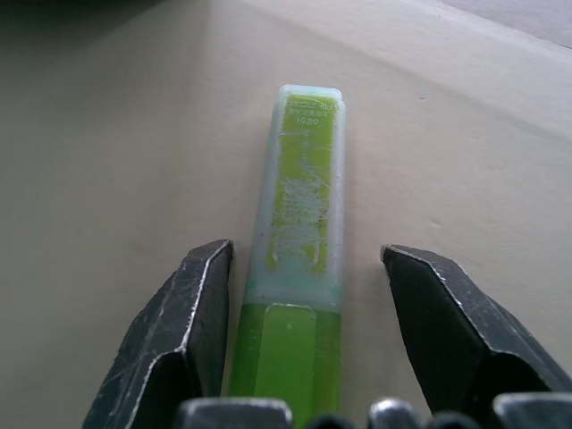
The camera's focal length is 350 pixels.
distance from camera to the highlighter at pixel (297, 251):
9.2 cm
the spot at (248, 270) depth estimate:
9.1 cm
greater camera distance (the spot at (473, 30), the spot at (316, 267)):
The spot at (473, 30)
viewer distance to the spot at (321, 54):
15.7 cm
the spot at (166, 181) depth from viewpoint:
11.9 cm
